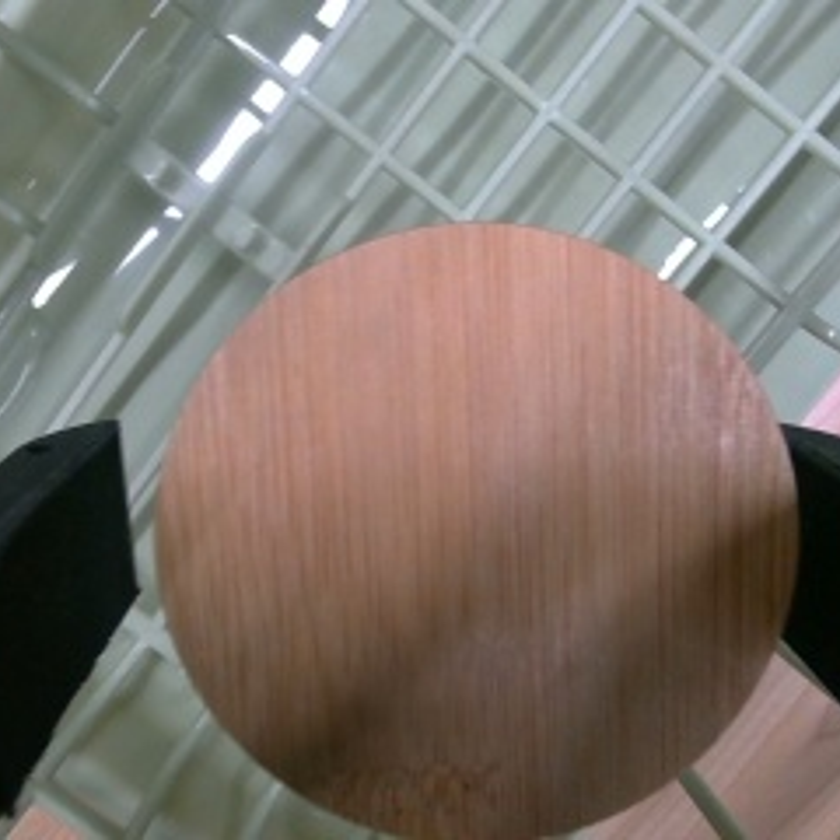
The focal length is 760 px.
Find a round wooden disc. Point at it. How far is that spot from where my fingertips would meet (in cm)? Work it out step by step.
Where the fingertips would meet: at (425, 470), depth ≈ 11.4 cm
Round wooden disc: at (477, 537), depth ≈ 8.0 cm
Forward = object depth - fingertip depth = 8.0 - 11.4 = -3.4 cm
Right of the fingertips ≈ 0.3 cm
Down from the fingertips ≈ 0.5 cm
Straight-line distance = √(forward² + right² + down²) = √((-3.4)² + 0.3² + 0.5²) = 3.4 cm
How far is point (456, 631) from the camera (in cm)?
7.1
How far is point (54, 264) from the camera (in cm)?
18.2
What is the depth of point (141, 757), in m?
0.188
